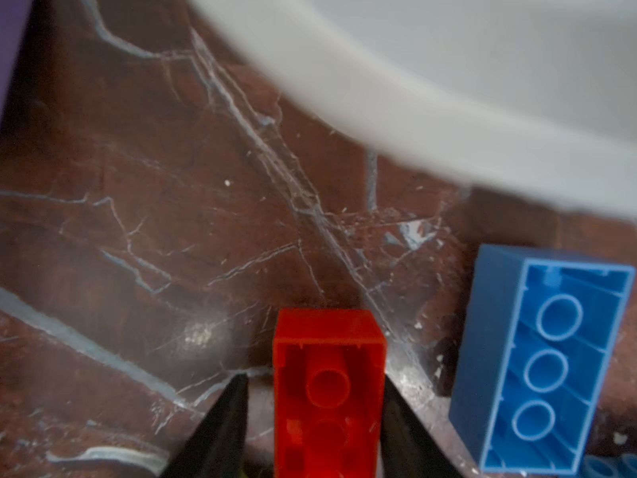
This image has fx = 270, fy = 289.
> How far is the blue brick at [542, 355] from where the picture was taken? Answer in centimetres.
Around 8.6 centimetres.
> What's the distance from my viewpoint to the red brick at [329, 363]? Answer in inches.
Around 3.0 inches.
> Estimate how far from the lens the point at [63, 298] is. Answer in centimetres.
Around 9.1 centimetres.
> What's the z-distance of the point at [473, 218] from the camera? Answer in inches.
Around 3.7 inches.
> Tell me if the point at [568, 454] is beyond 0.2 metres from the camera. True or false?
False.
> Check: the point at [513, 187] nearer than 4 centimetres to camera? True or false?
False.
